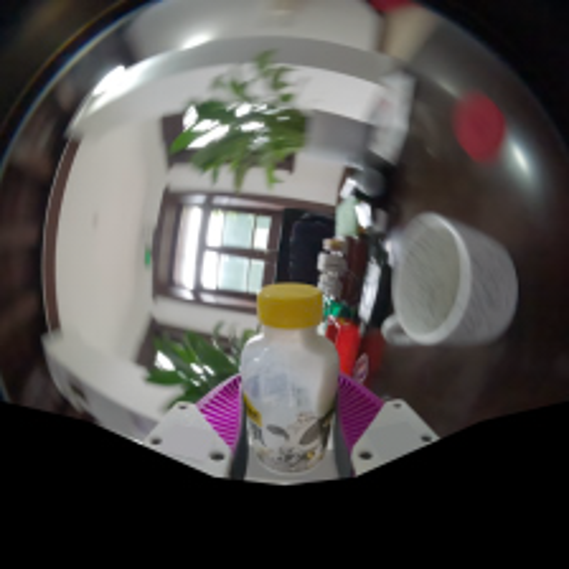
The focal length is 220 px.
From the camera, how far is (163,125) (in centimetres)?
248.8

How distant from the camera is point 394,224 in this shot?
33.5 cm

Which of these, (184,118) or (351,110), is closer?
(351,110)

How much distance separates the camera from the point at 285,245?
1076mm

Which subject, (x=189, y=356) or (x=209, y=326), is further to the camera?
(x=209, y=326)

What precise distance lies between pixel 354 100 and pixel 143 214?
10.980 ft

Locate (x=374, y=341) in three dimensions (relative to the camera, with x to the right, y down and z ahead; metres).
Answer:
(0.157, 0.102, 0.360)

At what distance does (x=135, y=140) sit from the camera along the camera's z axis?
2.12m

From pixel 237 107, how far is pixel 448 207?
61.0 cm

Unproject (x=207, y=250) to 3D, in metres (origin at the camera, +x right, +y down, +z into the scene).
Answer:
(-1.296, -0.554, 3.500)

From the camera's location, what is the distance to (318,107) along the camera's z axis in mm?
1056

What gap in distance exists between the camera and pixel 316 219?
91.8cm

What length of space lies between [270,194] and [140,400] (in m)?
3.03

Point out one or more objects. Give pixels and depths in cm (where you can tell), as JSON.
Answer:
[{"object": "white cup", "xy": [461, 275]}, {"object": "leafy plant", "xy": [247, 133], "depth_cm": 49.5}, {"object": "bottle", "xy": [290, 387], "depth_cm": 9.7}, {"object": "window", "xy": [234, 247]}]

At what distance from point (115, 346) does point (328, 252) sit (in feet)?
11.53

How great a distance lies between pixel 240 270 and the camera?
3.59 m

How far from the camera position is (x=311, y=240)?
0.94 meters

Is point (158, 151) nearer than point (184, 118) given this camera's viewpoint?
No
